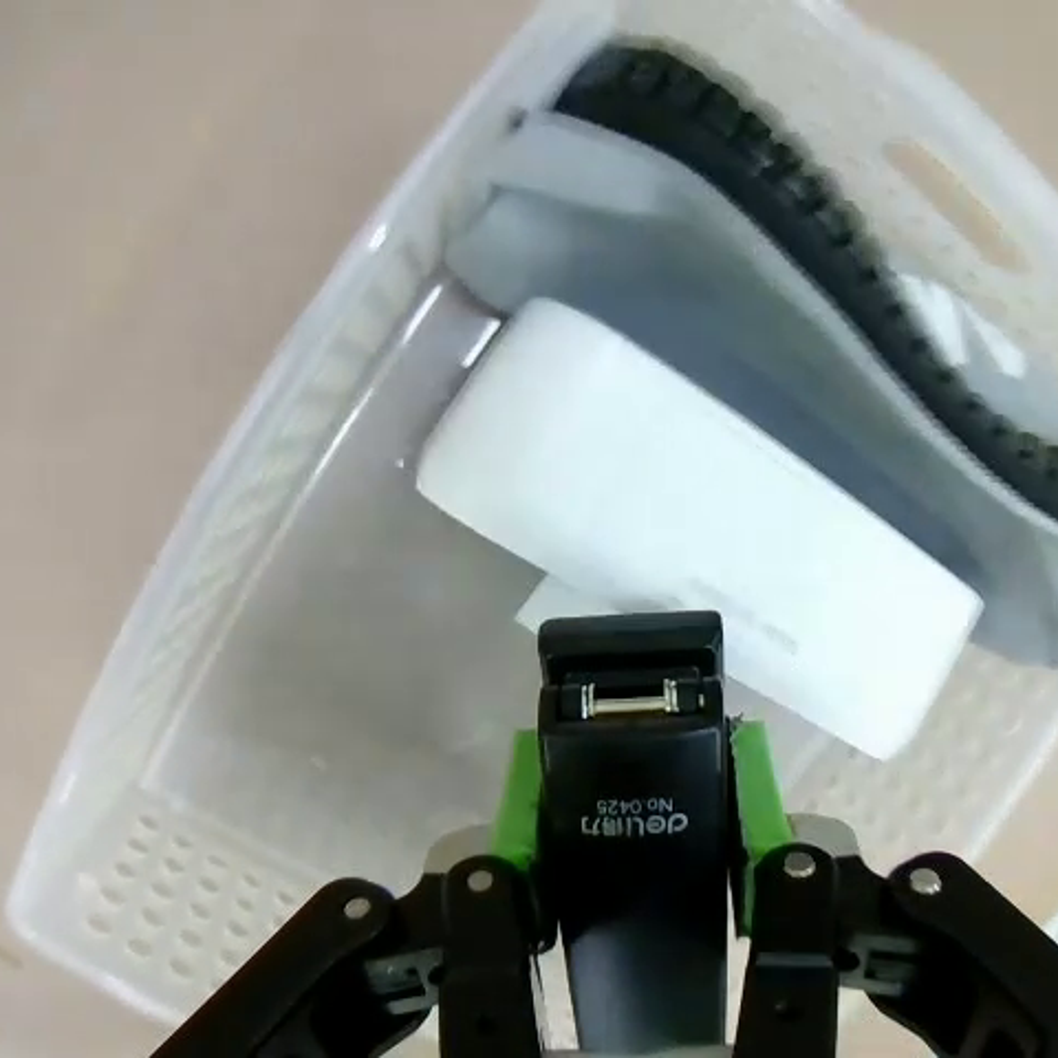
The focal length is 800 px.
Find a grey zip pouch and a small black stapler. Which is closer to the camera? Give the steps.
Grey zip pouch: at (845, 422), depth ≈ 15.7 cm
Small black stapler: at (629, 818), depth ≈ 11.4 cm
Depths: 11.4 < 15.7
Closer to the camera: small black stapler
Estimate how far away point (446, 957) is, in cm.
8.6
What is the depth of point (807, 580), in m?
0.167
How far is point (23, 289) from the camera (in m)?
0.185
